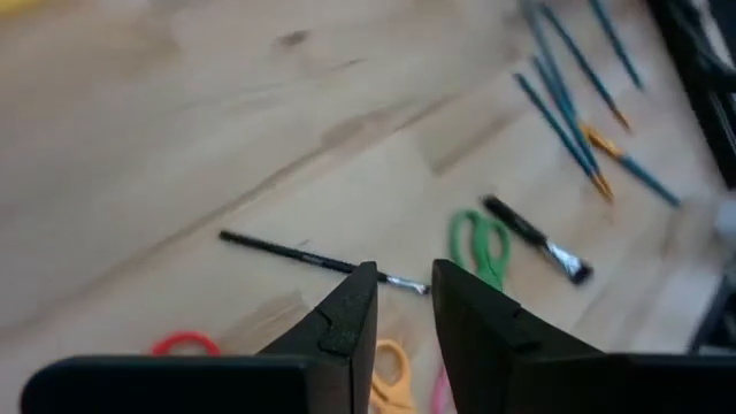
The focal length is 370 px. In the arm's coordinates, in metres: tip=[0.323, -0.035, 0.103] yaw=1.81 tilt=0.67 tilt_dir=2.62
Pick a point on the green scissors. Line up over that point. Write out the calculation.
Green scissors: pixel (480, 244)
Spot straight below the gripper: (289, 265)
Error right in the picture ≈ 0.144 m
Error up in the picture ≈ 0.013 m
Picture right, in the arm's axes = (cos(yaw), sin(yaw)) = (cos(1.81), sin(1.81)) = (-0.237, 0.972)
Picture up, in the arm's axes = (-sin(yaw), cos(yaw)) = (-0.972, -0.237)
Move = error right · picture right + error up · picture up = 0.144 · (-0.237, 0.972) + 0.013 · (-0.972, -0.237) = (-0.047, 0.137) m
New position = tip + move = (0.323, -0.035) + (-0.047, 0.137) = (0.276, 0.102) m
Length of the move = √((-0.047)² + 0.137²) = 0.145 m
Lined up before the move (within 0.02 m)? 0.145 ≥ 0.02, so no
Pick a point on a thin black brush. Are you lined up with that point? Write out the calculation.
Thin black brush: pixel (323, 261)
Spot straight below the gripper: (289, 265)
Error right in the picture ≈ 0.021 m
Error up in the picture ≈ 0.002 m
Picture right, in the arm's axes = (cos(yaw), sin(yaw)) = (cos(1.81), sin(1.81)) = (-0.237, 0.972)
Picture up, in the arm's axes = (-sin(yaw), cos(yaw)) = (-0.972, -0.237)
Move = error right · picture right + error up · picture up = 0.021 · (-0.237, 0.972) + 0.002 · (-0.972, -0.237) = (-0.007, 0.020) m
New position = tip + move = (0.323, -0.035) + (-0.007, 0.020) = (0.316, -0.015) m
Length of the move = √((-0.007)² + 0.020²) = 0.021 m
Lined up (within 0.02 m)? 0.021 ≥ 0.02, so no
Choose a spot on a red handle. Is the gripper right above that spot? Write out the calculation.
Red handle: pixel (185, 344)
Spot straight below the gripper: (289, 265)
Error right in the picture ≈ -0.052 m
Error up in the picture ≈ -0.038 m
Picture right, in the arm's axes = (cos(yaw), sin(yaw)) = (cos(1.81), sin(1.81)) = (-0.237, 0.972)
Picture up, in the arm's axes = (-sin(yaw), cos(yaw)) = (-0.972, -0.237)
Move = error right · picture right + error up · picture up = -0.052 · (-0.237, 0.972) + (-0.038) · (-0.972, -0.237) = (0.049, -0.042) m
New position = tip + move = (0.323, -0.035) + (0.049, -0.042) = (0.372, -0.077) m
Length of the move = √(0.049² + (-0.042)²) = 0.065 m
Lined up (within 0.02 m)? 0.065 ≥ 0.02, so no
